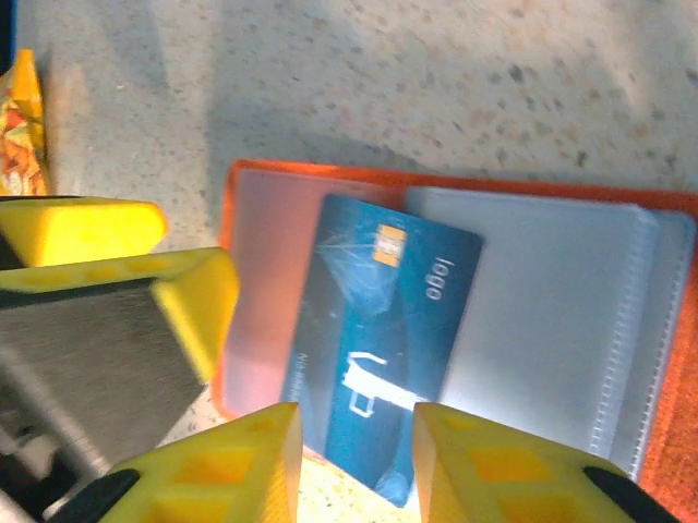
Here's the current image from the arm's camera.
range to the card holder seen at [524, 294]: 110 millimeters.
camera range to the blue card seen at [382, 316]: 127 millimeters.
depth of point [420, 85]: 132 millimeters.
